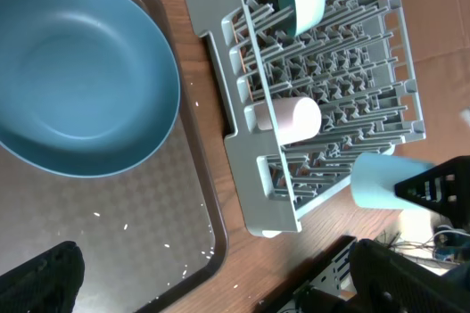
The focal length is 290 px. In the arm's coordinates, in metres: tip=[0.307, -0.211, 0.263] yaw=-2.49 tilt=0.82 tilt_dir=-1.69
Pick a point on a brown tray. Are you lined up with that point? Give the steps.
Brown tray: at (7, 209)
Where the gripper would land if it went straight down: (63, 202)
Offset right in the picture ≈ -0.049 m
Offset up in the picture ≈ -0.004 m
Picture right, in the arm's axes = (cos(yaw), sin(yaw)) = (cos(-2.49), sin(-2.49)) = (-0.795, -0.606)
Picture up, in the arm's axes = (-sin(yaw), cos(yaw)) = (0.606, -0.795)
Move = offset right × picture right + offset up × picture up = -0.049 × (-0.795, -0.606) + (-0.004) × (0.606, -0.795) = (0.037, 0.033) m
Target = tip + move = (0.307, -0.211) + (0.037, 0.033) = (0.344, -0.178) m
Distance to move = √(0.037² + 0.033²) = 0.050 m
Lined up (within 0.02 m)? 0.050 ≥ 0.02, so no
